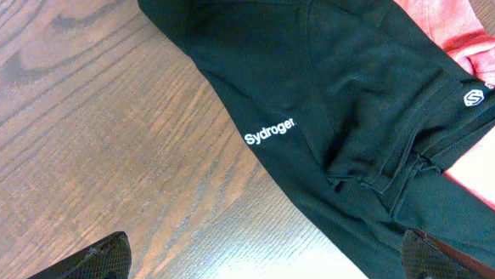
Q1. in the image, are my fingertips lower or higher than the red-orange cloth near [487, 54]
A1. lower

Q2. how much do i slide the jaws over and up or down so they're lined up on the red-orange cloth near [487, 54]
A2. right 236 millimeters, up 45 millimeters

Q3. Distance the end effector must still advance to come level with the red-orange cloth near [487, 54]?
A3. 235 millimeters

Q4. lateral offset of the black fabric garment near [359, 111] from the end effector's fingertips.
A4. right 101 millimeters

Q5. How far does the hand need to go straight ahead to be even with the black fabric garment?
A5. 212 millimeters

